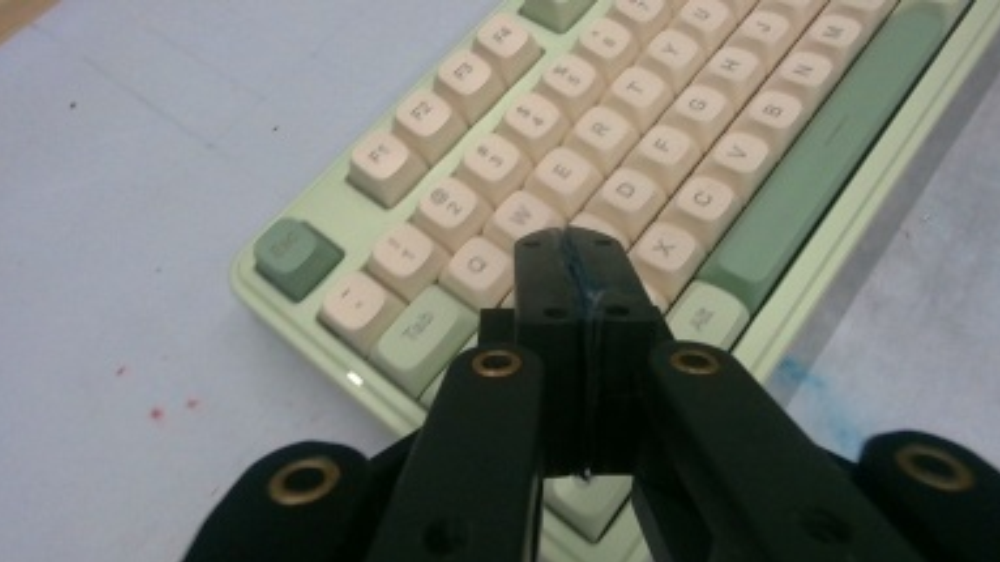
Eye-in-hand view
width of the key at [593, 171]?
1.6 cm
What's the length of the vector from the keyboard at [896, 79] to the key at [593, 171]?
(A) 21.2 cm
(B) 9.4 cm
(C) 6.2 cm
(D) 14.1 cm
B
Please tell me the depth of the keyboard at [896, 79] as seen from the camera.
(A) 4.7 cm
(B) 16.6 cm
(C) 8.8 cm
B
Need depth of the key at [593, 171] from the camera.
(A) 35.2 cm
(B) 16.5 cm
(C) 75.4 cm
B
